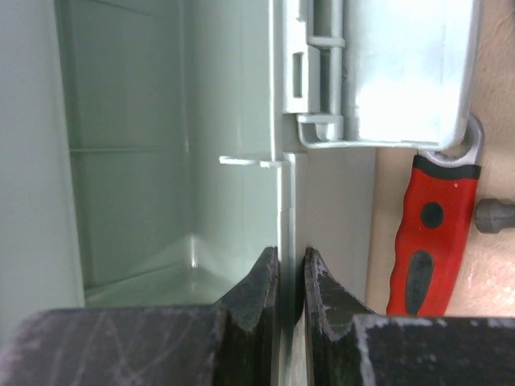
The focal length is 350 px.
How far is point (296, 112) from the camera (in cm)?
12.3
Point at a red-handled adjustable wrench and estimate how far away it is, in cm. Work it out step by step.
Pixel: (443, 180)
Opposite edges: (403, 208), (470, 222)
Apparent size = √((470 − 403)² + (222 − 208)²) = 68 px
True size ≈ 3.4 cm
Distance = focal length × true size / apparent size = 350 × 3.4 / 68 = 17.5 cm
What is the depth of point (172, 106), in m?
0.260
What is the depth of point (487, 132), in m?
0.175
